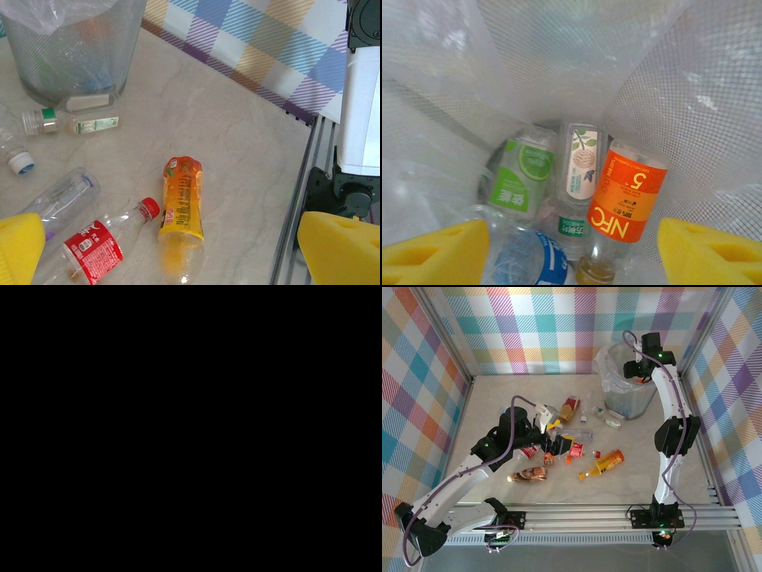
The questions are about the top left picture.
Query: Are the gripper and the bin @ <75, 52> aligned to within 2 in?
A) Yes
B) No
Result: B
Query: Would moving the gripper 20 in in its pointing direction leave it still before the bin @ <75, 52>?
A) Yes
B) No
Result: B
